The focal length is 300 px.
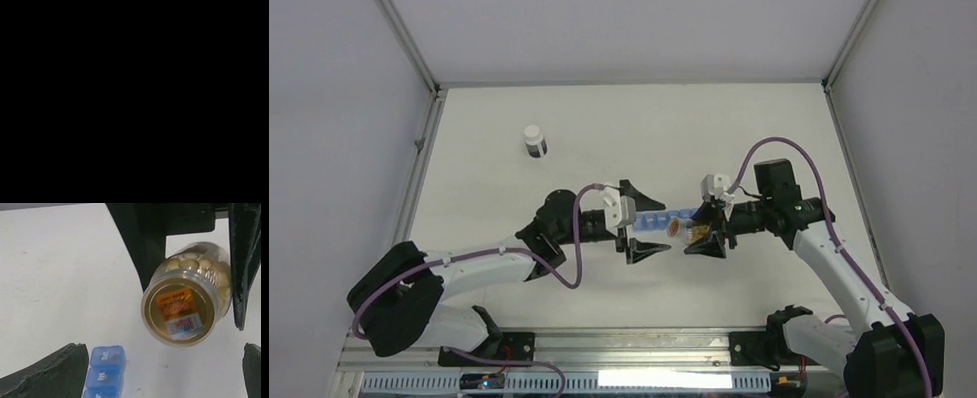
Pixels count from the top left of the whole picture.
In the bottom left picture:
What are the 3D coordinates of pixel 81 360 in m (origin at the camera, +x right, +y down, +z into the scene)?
(-0.023, 0.029, 0.145)

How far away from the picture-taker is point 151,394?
0.341 m

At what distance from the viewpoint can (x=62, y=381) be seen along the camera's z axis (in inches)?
4.69

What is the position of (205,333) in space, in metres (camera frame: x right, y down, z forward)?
(0.038, 0.017, 0.150)

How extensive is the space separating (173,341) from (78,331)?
0.296m

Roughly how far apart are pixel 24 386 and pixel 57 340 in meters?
0.348

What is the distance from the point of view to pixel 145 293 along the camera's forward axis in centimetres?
15.6

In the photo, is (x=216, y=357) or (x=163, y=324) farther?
(x=216, y=357)

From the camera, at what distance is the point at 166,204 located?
207mm

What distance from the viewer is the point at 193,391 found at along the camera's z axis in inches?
12.99

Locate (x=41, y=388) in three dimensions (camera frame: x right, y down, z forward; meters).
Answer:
(-0.029, 0.029, 0.099)

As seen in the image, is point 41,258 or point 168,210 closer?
point 168,210

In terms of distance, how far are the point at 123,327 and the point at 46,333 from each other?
116mm

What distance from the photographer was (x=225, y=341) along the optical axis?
36.4 centimetres

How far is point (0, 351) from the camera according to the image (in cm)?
44.5

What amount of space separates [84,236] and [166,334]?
1.562 feet

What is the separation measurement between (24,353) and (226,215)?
0.334 meters

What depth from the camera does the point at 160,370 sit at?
1.181 ft

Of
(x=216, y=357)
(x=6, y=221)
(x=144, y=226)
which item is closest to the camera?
(x=144, y=226)

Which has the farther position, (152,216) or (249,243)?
(152,216)

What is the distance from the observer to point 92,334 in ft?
1.395

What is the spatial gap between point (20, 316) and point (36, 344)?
0.071 meters

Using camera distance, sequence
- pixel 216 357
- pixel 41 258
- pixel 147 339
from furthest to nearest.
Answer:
1. pixel 41 258
2. pixel 147 339
3. pixel 216 357
